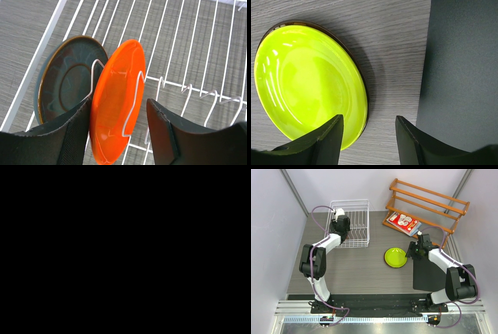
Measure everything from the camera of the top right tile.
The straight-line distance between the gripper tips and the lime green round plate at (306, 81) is 3.9in.
